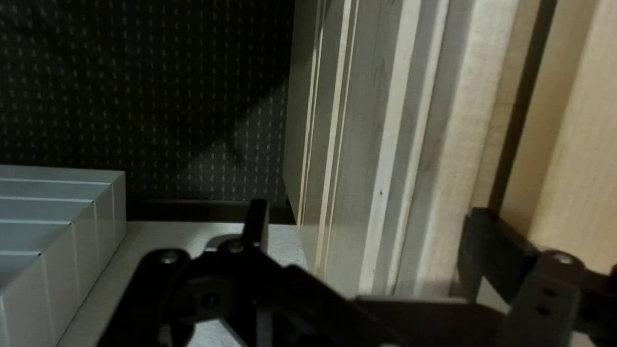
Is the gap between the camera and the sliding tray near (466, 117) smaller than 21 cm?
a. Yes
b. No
a. Yes

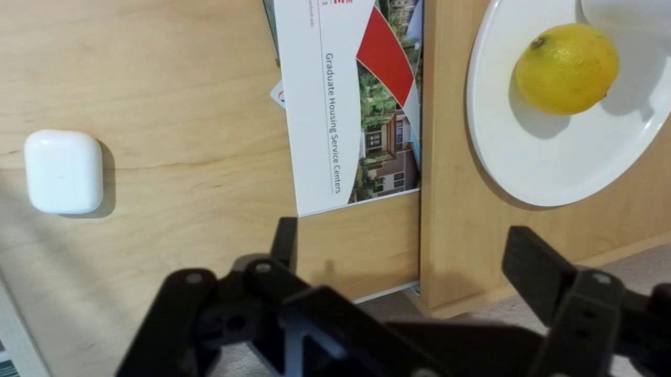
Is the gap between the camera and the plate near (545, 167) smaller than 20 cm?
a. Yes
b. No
b. No

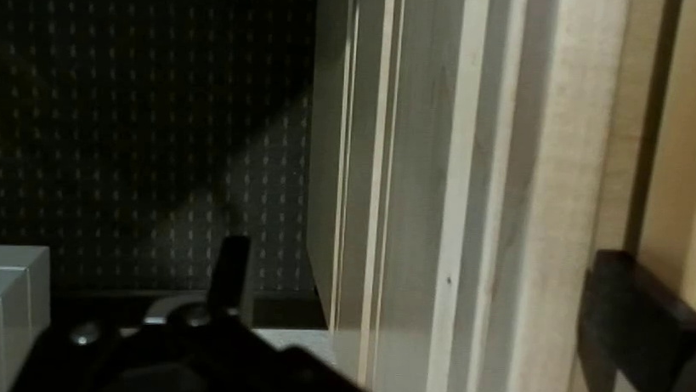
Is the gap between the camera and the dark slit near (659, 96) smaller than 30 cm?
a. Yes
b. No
a. Yes

